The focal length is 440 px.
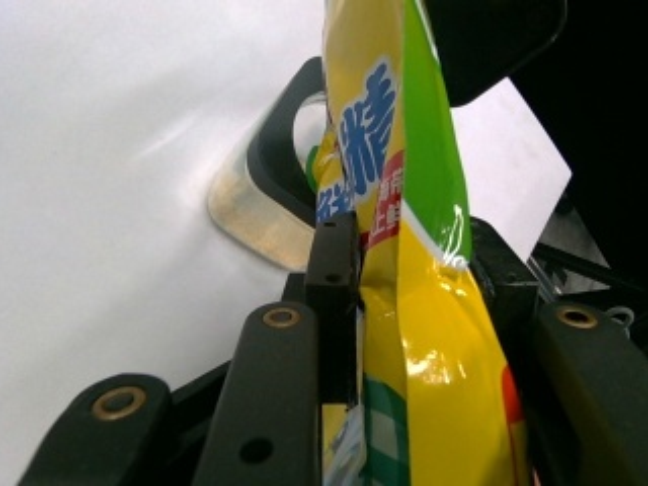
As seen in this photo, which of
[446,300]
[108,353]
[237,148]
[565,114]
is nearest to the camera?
[446,300]

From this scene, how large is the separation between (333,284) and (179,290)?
0.166 metres

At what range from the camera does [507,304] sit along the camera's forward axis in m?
0.078

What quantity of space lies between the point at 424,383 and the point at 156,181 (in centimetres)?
20.4

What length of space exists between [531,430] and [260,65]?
267 mm

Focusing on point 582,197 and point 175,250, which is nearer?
point 175,250

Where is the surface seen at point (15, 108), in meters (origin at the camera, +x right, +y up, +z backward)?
(-0.141, 0.062, -0.210)

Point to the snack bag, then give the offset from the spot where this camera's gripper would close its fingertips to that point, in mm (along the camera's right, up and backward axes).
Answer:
[403, 252], offset (-5, 5, 39)

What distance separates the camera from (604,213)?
1.302 m

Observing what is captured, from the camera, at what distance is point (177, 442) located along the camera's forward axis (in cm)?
6.7

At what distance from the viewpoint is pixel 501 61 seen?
0.187 meters

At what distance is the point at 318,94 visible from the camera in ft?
0.652

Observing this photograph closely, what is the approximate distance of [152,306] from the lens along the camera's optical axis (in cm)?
22.0

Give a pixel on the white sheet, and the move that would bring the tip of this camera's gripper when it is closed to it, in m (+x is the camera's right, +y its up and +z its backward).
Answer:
[77,152], offset (-0.137, 0.050, -0.107)

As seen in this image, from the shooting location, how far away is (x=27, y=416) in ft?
0.615

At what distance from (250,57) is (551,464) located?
10.83 inches

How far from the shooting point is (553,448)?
0.063 meters

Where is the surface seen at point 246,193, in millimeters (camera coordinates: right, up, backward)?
(-36, 23, -208)

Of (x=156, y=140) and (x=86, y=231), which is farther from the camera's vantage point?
(x=156, y=140)

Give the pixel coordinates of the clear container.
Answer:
[256, 207]
